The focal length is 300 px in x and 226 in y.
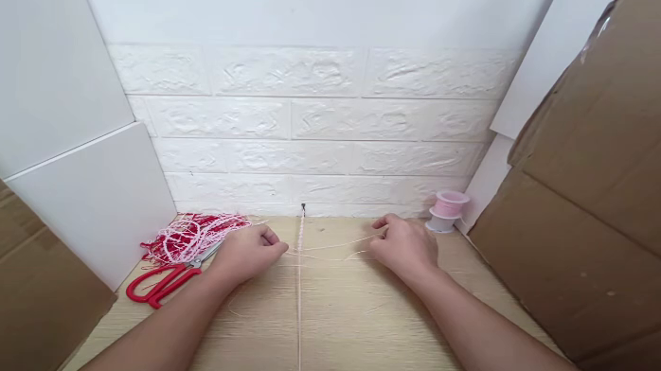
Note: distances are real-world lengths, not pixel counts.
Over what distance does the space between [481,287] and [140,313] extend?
450 mm

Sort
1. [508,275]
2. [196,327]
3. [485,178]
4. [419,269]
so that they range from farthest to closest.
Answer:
[485,178], [508,275], [419,269], [196,327]

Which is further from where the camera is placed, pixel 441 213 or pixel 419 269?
pixel 441 213

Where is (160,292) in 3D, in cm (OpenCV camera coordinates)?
(-22.1, 18.3, 34.9)

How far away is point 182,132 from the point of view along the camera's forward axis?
1.483 ft

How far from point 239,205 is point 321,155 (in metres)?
0.20

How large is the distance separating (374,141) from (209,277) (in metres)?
0.35

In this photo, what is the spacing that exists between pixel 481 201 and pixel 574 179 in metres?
0.17

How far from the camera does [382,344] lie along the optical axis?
0.31m

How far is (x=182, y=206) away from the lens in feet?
1.77

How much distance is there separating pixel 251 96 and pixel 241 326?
0.39 m

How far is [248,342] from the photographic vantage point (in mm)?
294

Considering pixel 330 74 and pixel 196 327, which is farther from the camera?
pixel 330 74

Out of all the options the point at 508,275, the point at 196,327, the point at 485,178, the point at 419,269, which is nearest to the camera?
the point at 196,327

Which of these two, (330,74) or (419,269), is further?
(330,74)

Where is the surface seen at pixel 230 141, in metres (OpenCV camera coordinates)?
(-0.155, -0.088, 0.466)

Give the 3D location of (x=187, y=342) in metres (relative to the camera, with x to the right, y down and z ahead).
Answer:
(-0.139, 0.202, 0.254)

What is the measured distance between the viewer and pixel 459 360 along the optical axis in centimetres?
27.9

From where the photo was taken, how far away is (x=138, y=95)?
41.6cm

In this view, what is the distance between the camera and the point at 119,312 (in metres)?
0.32

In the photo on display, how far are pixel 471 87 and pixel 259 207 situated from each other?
0.41m

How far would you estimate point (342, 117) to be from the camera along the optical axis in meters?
0.46

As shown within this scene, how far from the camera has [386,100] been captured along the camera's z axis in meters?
0.45
